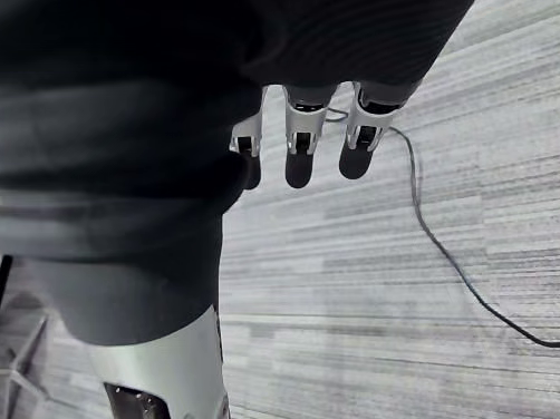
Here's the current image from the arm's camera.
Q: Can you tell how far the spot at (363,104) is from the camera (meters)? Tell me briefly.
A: 0.114 m.
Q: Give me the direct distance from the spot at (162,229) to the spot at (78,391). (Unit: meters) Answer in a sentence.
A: That's roughly 1.348 m.
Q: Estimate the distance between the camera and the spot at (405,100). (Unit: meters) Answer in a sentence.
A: It's 0.113 m away.
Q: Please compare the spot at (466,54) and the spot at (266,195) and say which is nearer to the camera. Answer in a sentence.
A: The spot at (466,54) sits closer.
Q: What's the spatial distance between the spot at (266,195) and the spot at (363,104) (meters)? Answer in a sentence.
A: The distance is about 0.804 m.
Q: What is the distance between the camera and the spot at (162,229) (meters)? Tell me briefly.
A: Roughly 0.053 m.
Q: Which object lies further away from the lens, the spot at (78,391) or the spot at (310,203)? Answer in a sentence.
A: It's the spot at (78,391).
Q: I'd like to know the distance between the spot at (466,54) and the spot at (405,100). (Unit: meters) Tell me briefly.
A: About 0.774 m apart.
